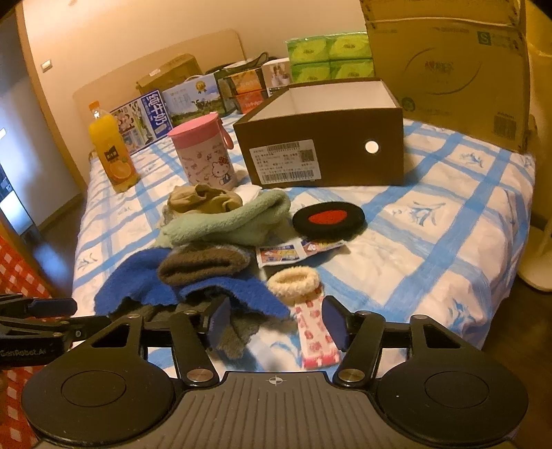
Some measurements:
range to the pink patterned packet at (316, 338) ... 20.6 centimetres
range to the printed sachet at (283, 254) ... 28.6 centimetres
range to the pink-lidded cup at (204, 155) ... 39.2 centimetres
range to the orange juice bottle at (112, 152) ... 56.4 centimetres
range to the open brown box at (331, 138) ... 33.2 centimetres
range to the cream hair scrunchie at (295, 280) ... 25.6 centimetres
